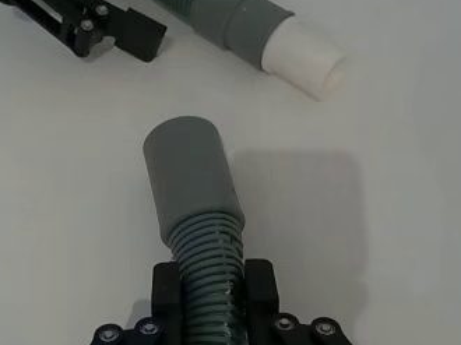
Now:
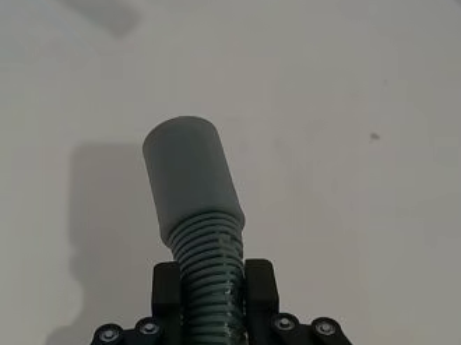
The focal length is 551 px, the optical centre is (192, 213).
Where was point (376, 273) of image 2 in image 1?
out of view
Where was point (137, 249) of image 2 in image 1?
hidden
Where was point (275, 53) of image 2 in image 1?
[444, 39]
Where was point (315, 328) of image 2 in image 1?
on the gripper
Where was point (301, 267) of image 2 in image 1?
out of view
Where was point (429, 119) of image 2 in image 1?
out of view
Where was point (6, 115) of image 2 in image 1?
[121, 185]
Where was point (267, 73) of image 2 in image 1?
[438, 66]
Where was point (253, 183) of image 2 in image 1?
[449, 217]
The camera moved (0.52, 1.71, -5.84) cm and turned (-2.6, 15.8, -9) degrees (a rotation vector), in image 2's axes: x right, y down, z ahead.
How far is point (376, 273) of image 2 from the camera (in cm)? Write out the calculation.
Match in image 1: out of view, so can't triangulate
Estimated depth: about 27.2 cm
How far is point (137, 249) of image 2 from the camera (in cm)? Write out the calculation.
Match in image 1: hidden, so can't triangulate
Estimated depth: about 24.8 cm
